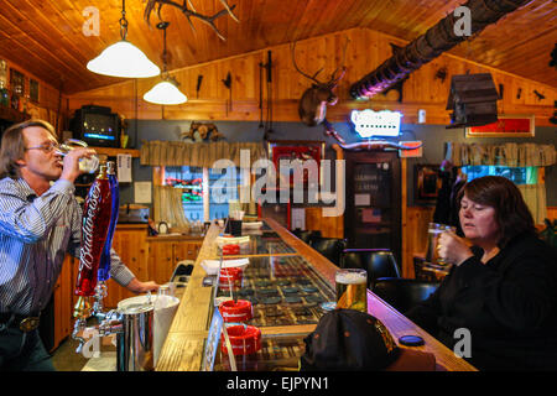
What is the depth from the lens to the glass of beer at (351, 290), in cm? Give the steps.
Edges: (351, 269), (351, 309)
Actual span across the line of sight ≈ 13.7 cm
Apparent span = 309 - 269 = 40 px
Focal length ≈ 400 px
Depth = focal length * actual span / apparent span = 400 * 13.7 / 40 = 137.0 cm
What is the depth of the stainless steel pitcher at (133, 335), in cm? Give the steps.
Edges: (135, 303), (135, 371)
Actual span across the line of sight ≈ 15.8 cm
Apparent span = 371 - 303 = 68 px
Depth = focal length * actual span / apparent span = 400 * 15.8 / 68 = 92.9 cm
